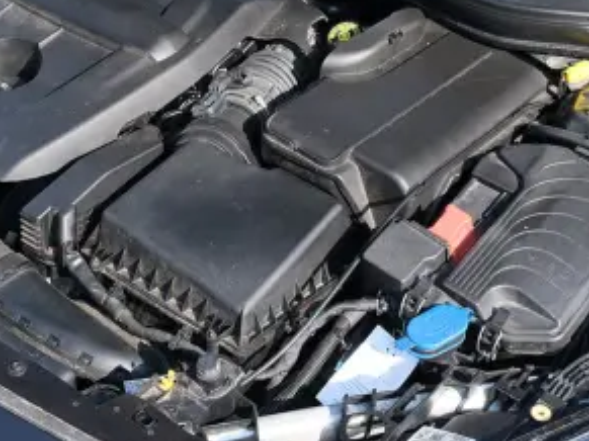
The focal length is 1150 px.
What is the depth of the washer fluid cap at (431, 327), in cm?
112.7
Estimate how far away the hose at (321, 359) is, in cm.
121.0
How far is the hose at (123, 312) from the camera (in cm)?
119.6
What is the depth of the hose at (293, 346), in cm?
117.9
